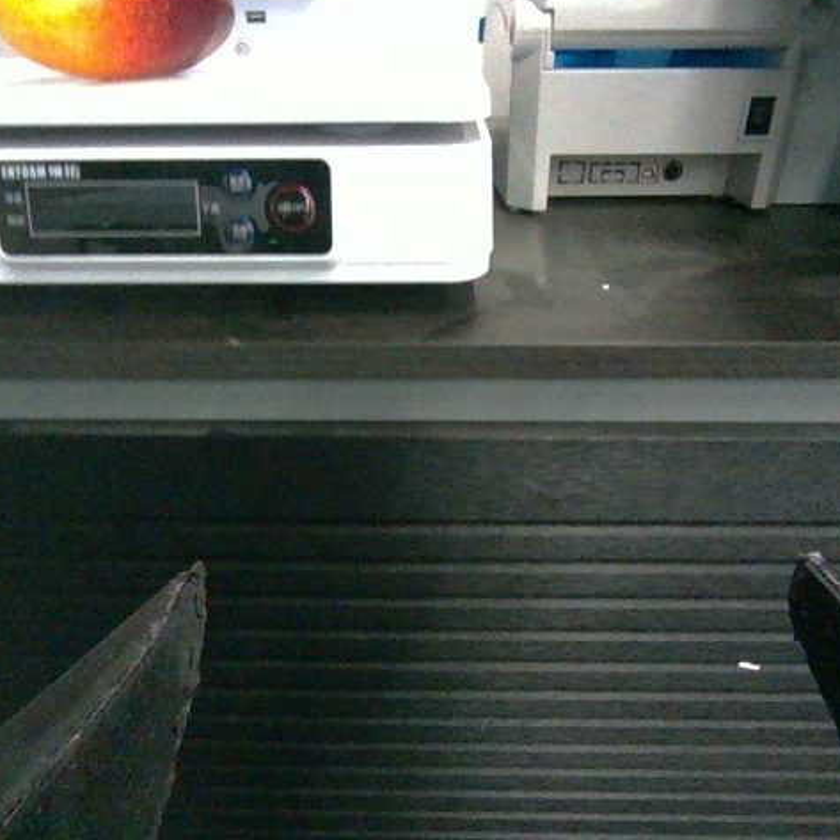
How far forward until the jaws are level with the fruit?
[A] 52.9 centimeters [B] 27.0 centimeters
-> B
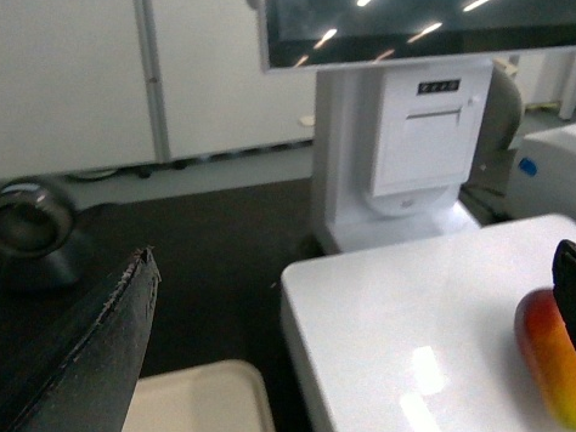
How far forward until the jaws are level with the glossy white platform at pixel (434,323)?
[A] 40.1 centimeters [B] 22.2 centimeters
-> B
